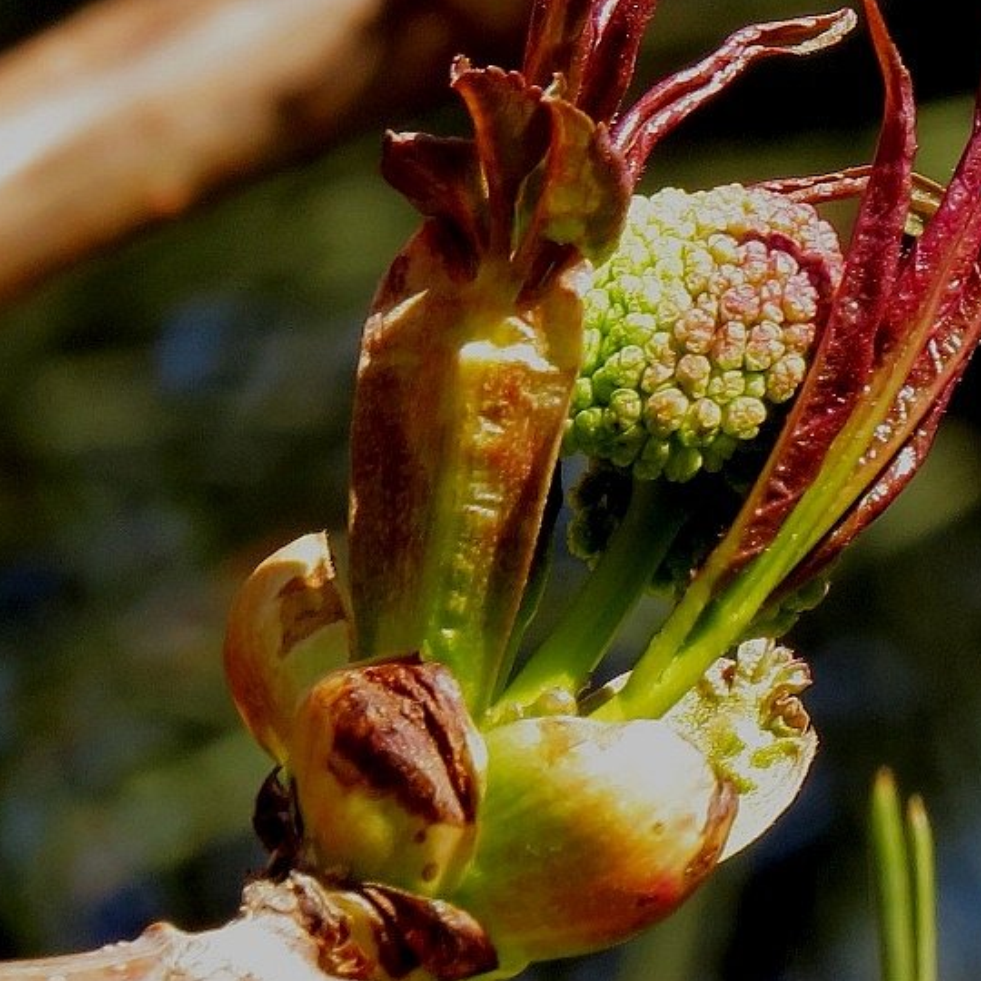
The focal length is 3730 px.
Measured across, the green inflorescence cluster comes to 1.3 cm.
